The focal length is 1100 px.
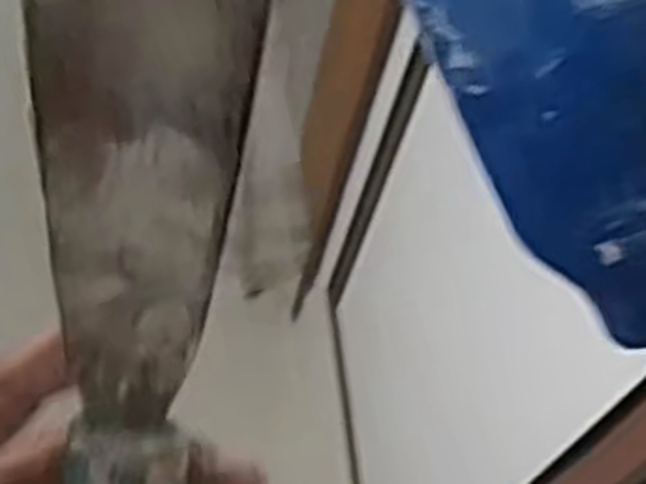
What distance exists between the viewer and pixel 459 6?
26.1cm

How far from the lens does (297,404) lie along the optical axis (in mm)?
2775

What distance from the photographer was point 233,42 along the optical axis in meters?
0.196

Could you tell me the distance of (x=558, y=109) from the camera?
0.850 feet

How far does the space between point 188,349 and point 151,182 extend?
3.4cm

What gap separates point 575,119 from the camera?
0.259 metres

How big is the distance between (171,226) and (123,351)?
2.7cm

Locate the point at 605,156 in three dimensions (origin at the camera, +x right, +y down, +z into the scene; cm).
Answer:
(6.0, -1.8, 25.9)

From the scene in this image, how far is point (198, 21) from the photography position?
7.67 inches

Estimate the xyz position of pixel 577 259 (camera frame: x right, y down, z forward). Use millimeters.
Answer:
(56, 5, 266)

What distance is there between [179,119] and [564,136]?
0.099 metres

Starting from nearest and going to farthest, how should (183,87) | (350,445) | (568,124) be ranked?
(183,87)
(568,124)
(350,445)

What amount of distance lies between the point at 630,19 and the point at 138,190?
113mm

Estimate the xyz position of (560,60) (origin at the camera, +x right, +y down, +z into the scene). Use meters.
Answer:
(0.050, -0.038, 0.256)

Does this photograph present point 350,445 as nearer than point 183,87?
No

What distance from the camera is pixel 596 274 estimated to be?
0.267 meters

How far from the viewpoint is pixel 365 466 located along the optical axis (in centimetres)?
262.9

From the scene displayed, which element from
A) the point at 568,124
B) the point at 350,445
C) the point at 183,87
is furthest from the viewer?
the point at 350,445

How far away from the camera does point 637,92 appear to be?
25.3cm

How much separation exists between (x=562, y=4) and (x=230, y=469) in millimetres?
122
